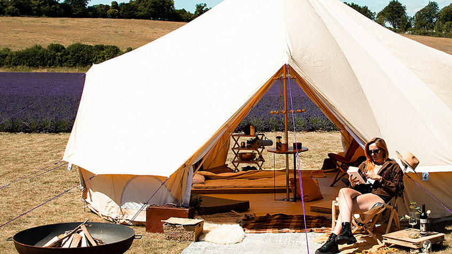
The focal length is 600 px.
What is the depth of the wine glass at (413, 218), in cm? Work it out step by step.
Opposite edges: (415, 209), (412, 228)
True size: about 18.2 cm
Size in pixels = sqrt((415 - 412)^2 + (228 - 209)^2) = 19 px
Distance = focal length * true size / size in pixels = 600 * 18.2 / 19 = 574.7 cm
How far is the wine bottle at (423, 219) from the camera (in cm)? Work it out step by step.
Opposite edges: (423, 203), (424, 235)
True size: about 29.5 cm
Size in pixels = sqrt((424 - 423)^2 + (235 - 203)^2) = 32 px
Distance = focal length * true size / size in pixels = 600 * 29.5 / 32 = 553.1 cm
